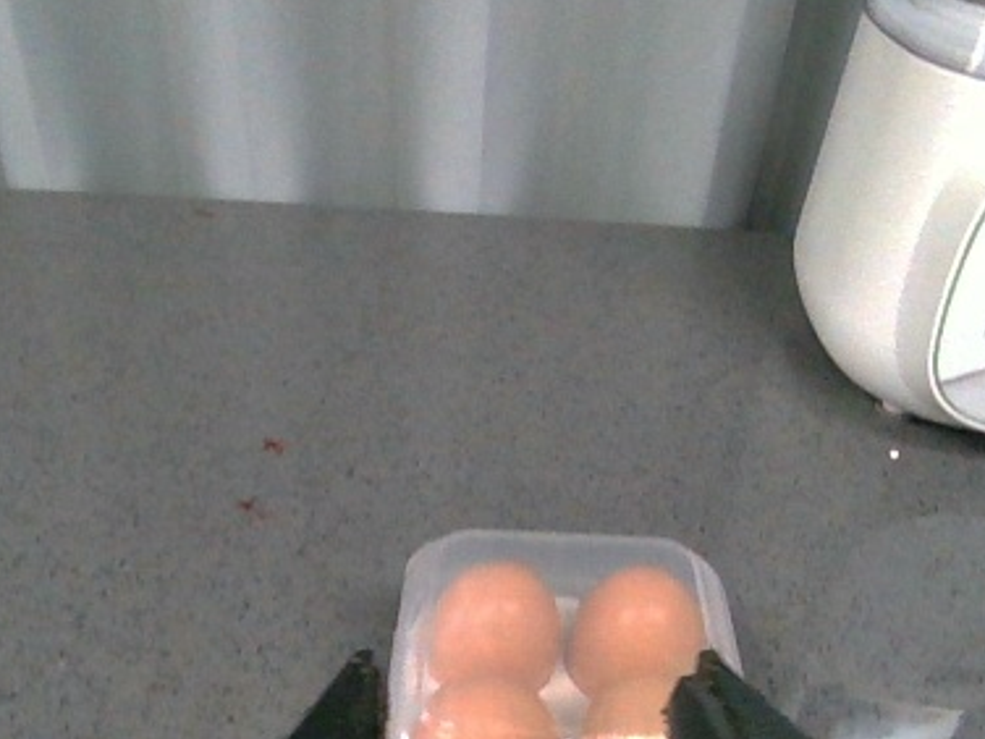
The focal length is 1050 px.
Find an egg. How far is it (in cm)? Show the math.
Pixel: (635, 630)
Edges: (572, 640), (700, 611)
Span in the image = √((700 − 572)² + (640 − 611)²) = 131 px
Real span ≈ 3.9 cm
Distance = focal length × real span / span in the image = 1050 × 3.9 / 131 = 31.3 cm
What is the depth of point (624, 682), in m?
0.29
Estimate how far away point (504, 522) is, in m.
0.44
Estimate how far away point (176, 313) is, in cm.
59.4
